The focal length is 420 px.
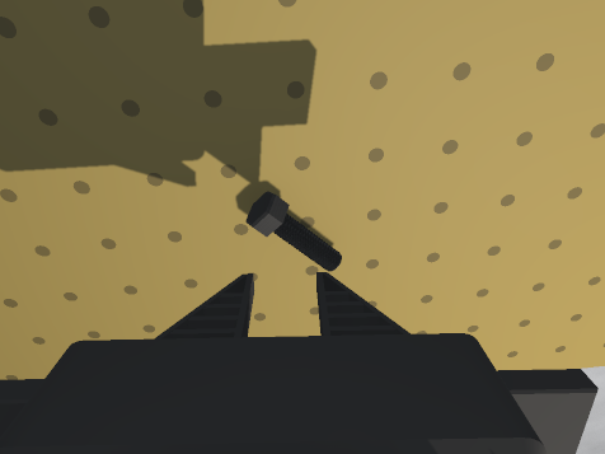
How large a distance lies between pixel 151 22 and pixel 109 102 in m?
0.03

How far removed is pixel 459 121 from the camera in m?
0.16

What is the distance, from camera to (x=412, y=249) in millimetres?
194

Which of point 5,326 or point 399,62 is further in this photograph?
point 5,326

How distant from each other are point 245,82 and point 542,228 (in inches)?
5.80

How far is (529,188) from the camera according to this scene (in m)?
0.18

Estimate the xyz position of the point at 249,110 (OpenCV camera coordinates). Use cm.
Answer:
(-1.9, -4.2, 14.8)

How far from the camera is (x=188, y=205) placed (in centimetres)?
17.0

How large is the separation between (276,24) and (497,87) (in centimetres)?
8.1

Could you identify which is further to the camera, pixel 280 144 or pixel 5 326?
pixel 5 326

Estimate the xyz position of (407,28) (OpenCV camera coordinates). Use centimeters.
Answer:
(3.4, -6.4, 13.5)

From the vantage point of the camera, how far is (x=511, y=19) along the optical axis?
13.6 cm

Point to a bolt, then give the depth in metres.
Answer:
[276, 220], 0.159 metres

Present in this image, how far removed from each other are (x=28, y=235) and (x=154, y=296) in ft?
0.20

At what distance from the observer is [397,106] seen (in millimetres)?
151

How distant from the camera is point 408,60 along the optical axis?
141 millimetres

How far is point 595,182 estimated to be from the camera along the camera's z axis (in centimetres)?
17.9

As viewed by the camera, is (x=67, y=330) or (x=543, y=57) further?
(x=67, y=330)
